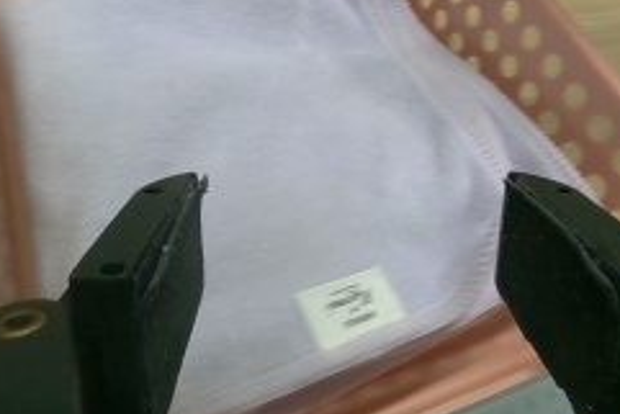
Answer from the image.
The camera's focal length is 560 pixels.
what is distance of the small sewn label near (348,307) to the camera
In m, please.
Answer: About 0.165 m.
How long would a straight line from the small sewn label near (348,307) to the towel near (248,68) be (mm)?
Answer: About 102 mm.
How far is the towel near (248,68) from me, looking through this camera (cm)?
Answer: About 21.7 cm.
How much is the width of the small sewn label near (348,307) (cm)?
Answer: About 1.8 cm.
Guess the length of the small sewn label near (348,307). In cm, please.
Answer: About 2.7 cm.
